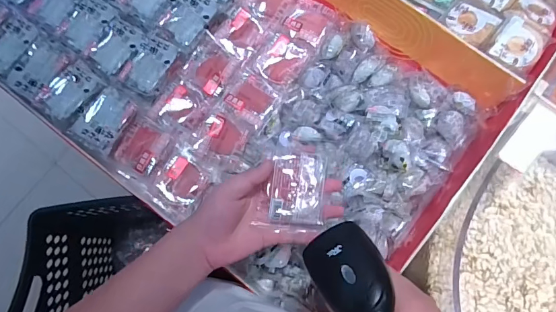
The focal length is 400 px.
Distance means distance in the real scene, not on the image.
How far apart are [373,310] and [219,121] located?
0.395 m

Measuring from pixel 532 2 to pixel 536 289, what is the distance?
438 millimetres

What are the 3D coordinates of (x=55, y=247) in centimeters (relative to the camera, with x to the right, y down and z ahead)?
(-58.5, 24.0, 106.1)

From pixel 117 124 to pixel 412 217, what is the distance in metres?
0.462

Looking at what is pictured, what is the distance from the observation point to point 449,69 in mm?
606

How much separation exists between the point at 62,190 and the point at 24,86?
109.6cm

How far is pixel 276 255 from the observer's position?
57.5 centimetres

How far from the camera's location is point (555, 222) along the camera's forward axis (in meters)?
0.640

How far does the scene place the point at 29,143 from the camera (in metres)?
1.918

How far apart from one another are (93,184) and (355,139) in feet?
4.424

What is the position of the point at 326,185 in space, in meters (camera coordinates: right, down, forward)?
(0.053, 0.033, 0.446)

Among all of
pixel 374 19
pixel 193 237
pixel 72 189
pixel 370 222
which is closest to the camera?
pixel 193 237

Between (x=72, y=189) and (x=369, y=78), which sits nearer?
(x=369, y=78)

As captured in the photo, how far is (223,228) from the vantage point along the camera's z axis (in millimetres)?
422

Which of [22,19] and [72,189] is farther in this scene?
[72,189]

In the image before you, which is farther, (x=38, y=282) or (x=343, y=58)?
(x=38, y=282)

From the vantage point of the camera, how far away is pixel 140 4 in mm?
627

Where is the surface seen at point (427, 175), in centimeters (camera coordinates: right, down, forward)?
(22.1, 2.9, 59.5)

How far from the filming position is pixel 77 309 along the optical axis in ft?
1.258

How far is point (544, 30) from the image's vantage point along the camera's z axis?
22.77 inches

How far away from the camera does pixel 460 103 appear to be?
0.592 m

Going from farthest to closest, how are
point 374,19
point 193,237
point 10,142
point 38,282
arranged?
1. point 10,142
2. point 38,282
3. point 374,19
4. point 193,237

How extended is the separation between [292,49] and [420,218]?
1.067 feet
